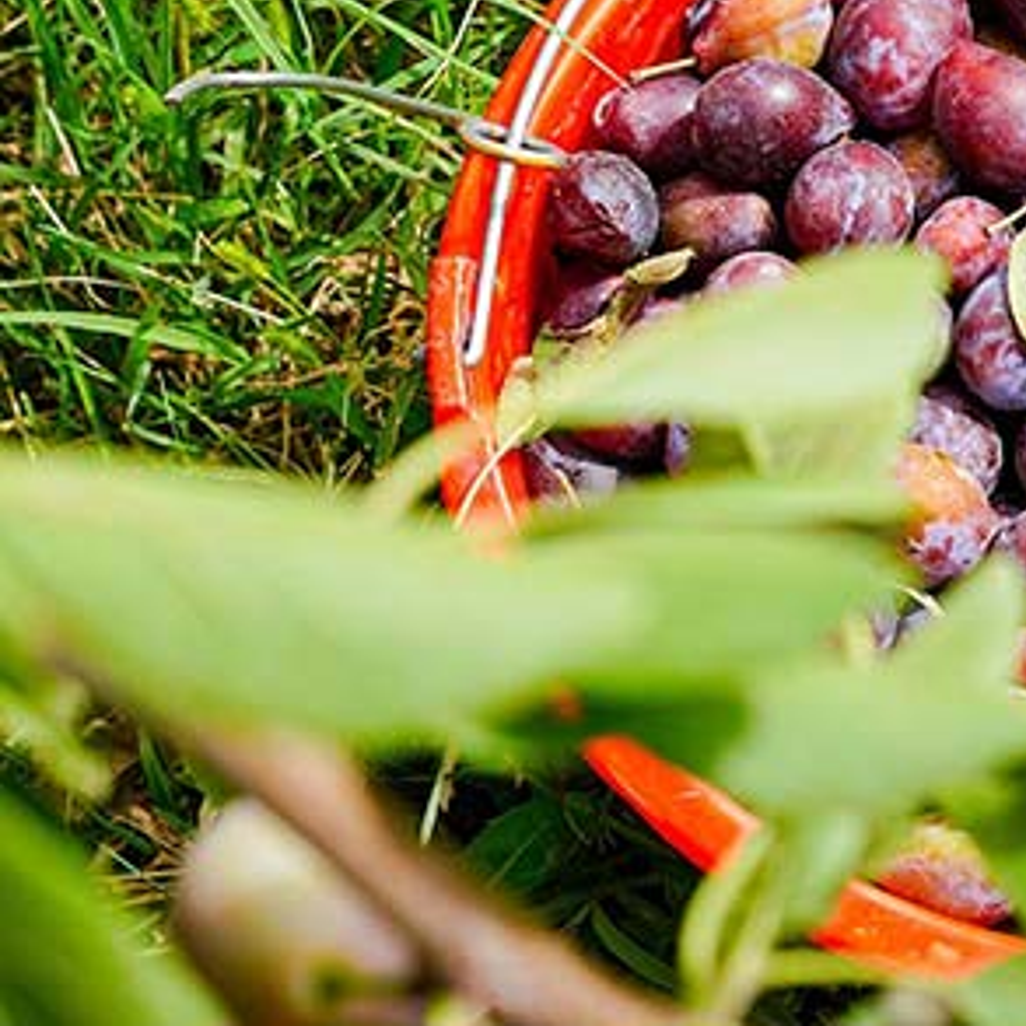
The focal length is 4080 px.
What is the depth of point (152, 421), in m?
1.138
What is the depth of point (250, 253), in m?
1.156
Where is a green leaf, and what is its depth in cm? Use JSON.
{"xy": [877, 716], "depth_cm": 59.3}
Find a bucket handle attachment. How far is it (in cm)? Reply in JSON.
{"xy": [386, 103], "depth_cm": 101.6}
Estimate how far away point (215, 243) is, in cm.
114.1
